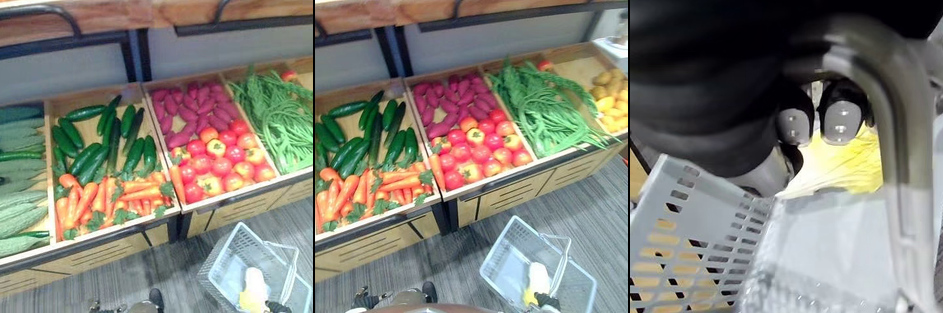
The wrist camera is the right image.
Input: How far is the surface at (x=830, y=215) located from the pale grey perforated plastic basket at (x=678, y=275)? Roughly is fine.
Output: 19 centimeters
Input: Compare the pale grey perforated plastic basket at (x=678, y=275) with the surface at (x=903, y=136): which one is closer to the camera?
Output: the surface at (x=903, y=136)
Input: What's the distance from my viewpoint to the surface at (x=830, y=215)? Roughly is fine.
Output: 33 centimeters
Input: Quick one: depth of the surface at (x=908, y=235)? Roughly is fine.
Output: 7 centimeters
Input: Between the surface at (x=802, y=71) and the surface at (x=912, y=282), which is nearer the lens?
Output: the surface at (x=802, y=71)
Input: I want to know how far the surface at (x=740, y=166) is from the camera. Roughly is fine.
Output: 8 centimeters
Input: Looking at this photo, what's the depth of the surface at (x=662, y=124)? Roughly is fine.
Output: 6 centimeters
